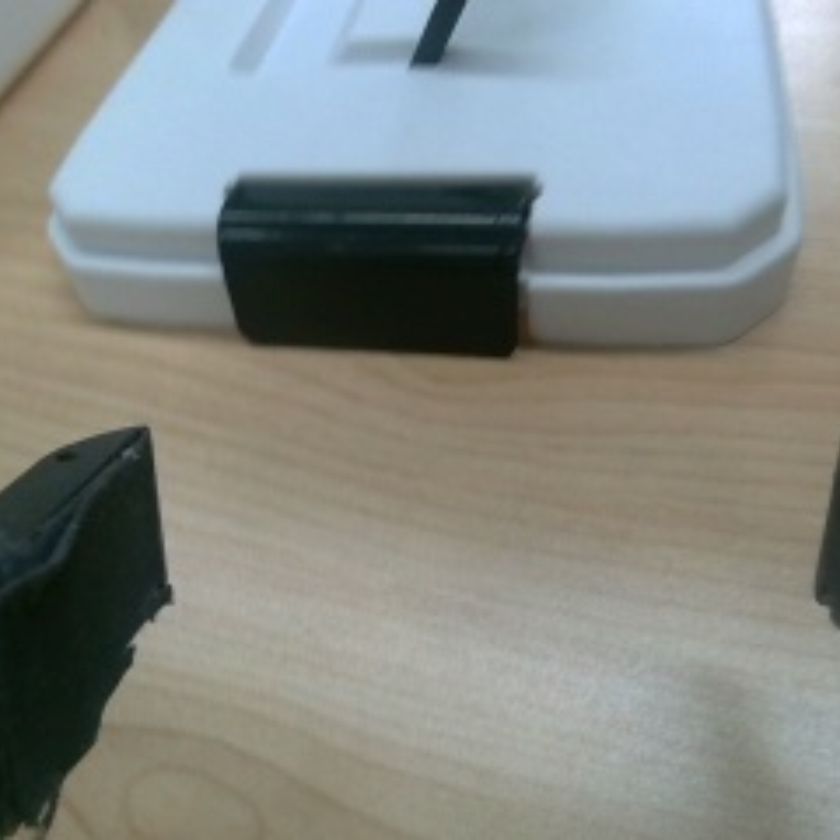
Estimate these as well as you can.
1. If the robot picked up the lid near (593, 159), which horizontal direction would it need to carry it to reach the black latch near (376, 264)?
left
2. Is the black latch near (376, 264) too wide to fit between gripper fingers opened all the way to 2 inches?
no
